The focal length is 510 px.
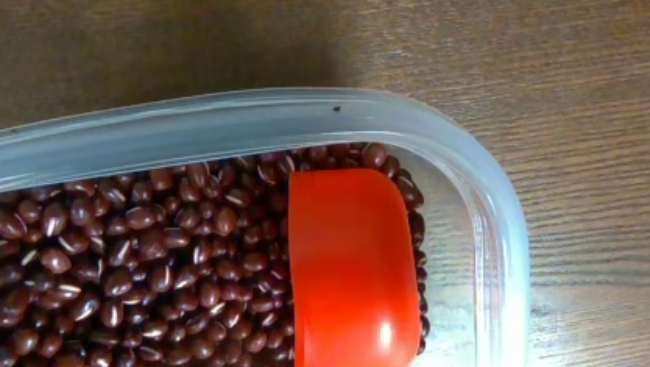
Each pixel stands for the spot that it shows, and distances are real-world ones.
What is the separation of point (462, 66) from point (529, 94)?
2.8 cm

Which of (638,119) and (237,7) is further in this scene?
(638,119)

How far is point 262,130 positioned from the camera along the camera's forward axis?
0.103 m

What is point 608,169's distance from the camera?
0.202 m

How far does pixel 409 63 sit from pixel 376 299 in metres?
0.093

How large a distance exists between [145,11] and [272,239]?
85 mm

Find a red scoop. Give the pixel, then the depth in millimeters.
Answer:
[353,285], 121 millimeters

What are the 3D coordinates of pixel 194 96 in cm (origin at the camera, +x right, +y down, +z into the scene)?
(-4.4, -2.9, 17.2)

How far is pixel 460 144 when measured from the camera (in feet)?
0.362

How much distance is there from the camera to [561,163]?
0.649ft

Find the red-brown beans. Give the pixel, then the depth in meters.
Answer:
(128, 316), 0.130 meters

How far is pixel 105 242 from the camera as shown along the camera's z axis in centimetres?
12.5

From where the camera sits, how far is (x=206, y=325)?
5.43 inches

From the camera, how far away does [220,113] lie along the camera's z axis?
4.07 inches

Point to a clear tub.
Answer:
[488, 253]

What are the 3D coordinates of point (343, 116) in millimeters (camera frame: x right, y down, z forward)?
(4, -13, 103)

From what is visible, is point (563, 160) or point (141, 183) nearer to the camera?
point (141, 183)

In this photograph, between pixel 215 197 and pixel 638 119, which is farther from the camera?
pixel 638 119

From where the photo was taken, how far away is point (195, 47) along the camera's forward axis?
16.8cm

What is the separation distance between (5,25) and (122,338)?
0.105 m
